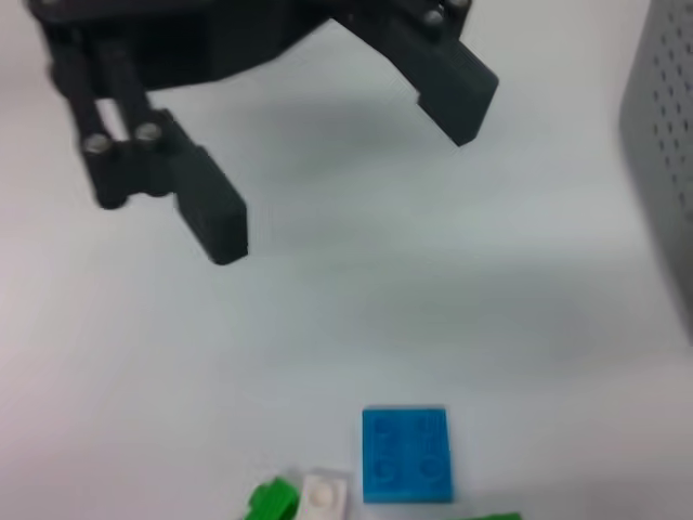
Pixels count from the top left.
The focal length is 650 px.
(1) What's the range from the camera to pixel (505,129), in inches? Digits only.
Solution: 13.6
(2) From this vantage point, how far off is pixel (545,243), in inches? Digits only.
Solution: 11.8
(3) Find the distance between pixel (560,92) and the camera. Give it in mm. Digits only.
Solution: 360
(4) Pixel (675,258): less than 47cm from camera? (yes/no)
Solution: yes
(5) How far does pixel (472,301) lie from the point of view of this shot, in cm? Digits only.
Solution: 28.2
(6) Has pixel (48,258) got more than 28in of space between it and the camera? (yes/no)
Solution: no
